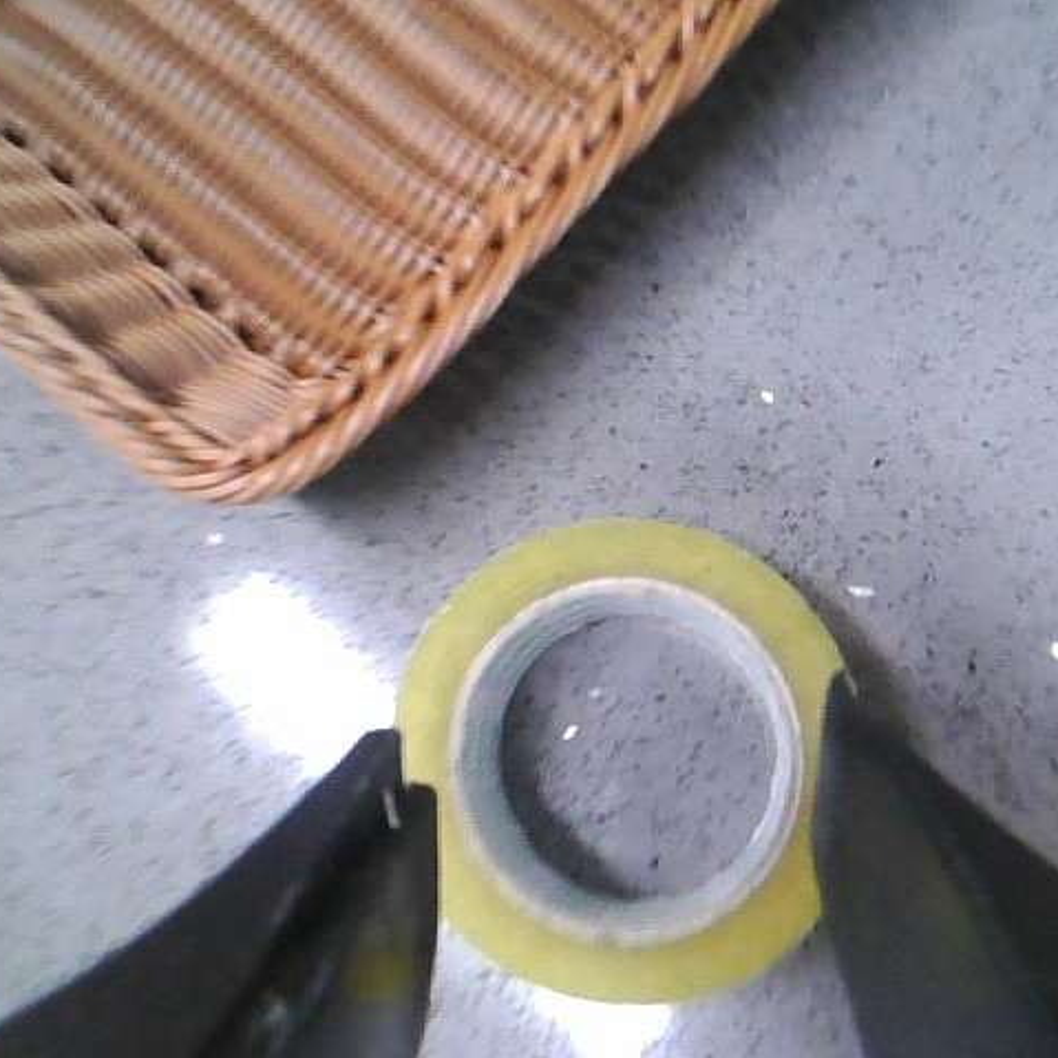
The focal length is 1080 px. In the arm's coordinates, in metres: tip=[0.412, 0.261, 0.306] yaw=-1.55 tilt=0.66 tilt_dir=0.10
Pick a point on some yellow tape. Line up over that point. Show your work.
Yellow tape: pixel (696, 964)
Going straight down, the gripper lands at: (666, 821)
Error right in the image ≈ 0.006 m
Error up in the image ≈ -0.030 m
Image right, in the arm's axes = (cos(yaw), sin(yaw)) = (cos(-1.55), sin(-1.55)) = (0.021, -1.000)
Image up, in the arm's axes = (-sin(yaw), cos(yaw)) = (1.000, 0.021)
Move = error right × image right + error up × image up = 0.006 × (0.021, -1.000) + (-0.030) × (1.000, 0.021) = (-0.030, -0.007) m
Goal = tip + move = (0.412, 0.261) + (-0.030, -0.007) = (0.382, 0.254) m
Distance to move = √((-0.030)² + (-0.007)²) = 0.031 m
Already lined up (within 0.02 m)? 0.031 ≥ 0.02, so no
